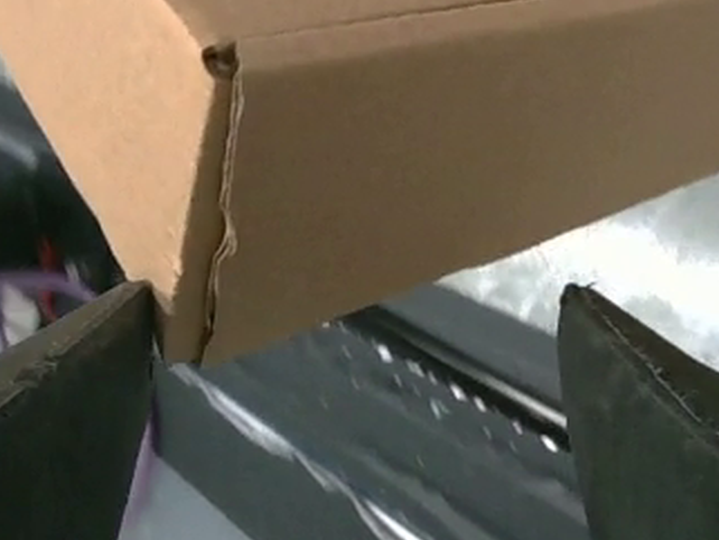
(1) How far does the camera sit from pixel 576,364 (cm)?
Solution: 14.0
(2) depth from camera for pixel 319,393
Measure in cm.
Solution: 38.5
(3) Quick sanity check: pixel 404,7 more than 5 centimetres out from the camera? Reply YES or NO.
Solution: YES
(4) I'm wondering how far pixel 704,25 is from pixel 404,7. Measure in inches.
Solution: 2.5
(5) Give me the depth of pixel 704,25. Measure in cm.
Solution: 14.7
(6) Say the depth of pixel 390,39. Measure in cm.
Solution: 10.9
